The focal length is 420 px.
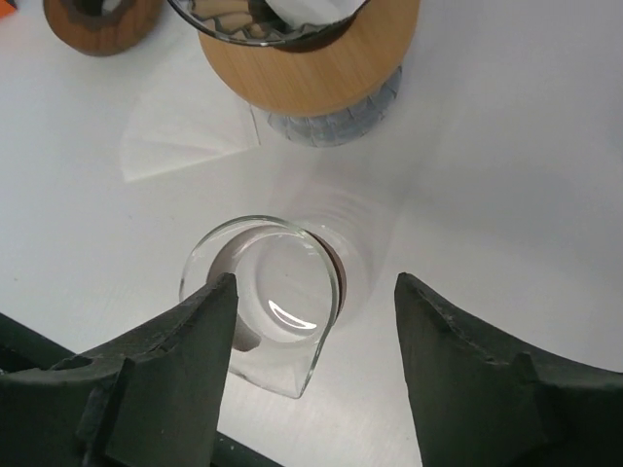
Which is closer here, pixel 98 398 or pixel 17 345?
pixel 98 398

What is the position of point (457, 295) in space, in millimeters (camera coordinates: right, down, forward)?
(104, 44, 296)

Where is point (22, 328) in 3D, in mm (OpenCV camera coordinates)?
(-246, 81, 360)

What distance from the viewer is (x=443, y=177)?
11.91 inches

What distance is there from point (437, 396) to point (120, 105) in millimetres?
349

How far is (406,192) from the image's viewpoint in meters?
0.307

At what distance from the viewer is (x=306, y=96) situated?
0.214 metres

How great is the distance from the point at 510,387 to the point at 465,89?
0.942 feet

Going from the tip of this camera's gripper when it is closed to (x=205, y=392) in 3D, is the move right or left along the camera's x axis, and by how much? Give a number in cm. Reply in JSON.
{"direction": "left", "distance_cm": 2.8}

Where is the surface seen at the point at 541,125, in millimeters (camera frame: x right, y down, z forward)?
(164, -76, 292)

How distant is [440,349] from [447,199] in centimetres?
22.3

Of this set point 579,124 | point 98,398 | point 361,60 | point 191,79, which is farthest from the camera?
point 191,79

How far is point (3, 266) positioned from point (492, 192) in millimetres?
404

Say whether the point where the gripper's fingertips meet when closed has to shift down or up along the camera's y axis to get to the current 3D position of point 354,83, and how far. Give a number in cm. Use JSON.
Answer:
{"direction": "up", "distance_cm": 9.2}

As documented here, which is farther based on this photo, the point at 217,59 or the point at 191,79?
the point at 191,79

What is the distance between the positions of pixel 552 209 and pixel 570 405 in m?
0.281

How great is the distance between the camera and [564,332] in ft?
0.926

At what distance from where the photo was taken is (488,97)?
0.985 feet

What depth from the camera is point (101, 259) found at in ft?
1.140

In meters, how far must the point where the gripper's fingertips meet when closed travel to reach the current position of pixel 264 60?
0.130

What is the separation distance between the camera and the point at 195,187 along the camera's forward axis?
13.23 inches

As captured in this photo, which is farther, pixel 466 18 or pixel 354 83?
pixel 466 18

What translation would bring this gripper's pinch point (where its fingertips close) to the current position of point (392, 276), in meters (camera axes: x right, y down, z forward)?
(0.058, 0.015, 0.156)

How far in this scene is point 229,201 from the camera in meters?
0.330

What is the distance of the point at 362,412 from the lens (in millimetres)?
304

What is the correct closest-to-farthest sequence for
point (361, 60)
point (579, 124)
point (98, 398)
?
1. point (98, 398)
2. point (361, 60)
3. point (579, 124)

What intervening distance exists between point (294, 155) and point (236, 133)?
0.166 feet
